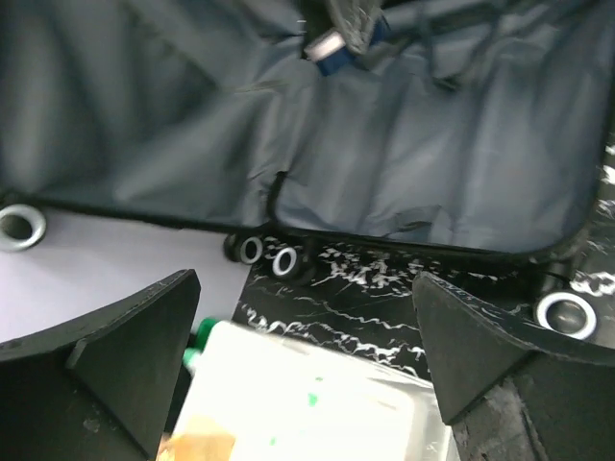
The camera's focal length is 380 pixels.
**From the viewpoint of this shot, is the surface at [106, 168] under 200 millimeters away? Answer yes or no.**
No

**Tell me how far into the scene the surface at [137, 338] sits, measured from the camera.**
99 millimeters

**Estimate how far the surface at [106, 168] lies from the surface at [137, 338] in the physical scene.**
437 millimeters

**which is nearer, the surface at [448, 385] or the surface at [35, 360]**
The surface at [35, 360]

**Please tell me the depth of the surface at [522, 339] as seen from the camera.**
82 millimeters

